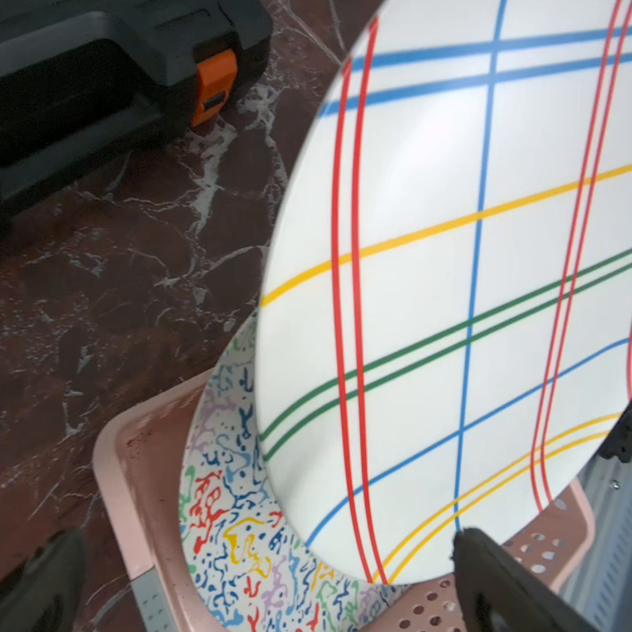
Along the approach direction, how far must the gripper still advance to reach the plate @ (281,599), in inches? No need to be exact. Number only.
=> 3
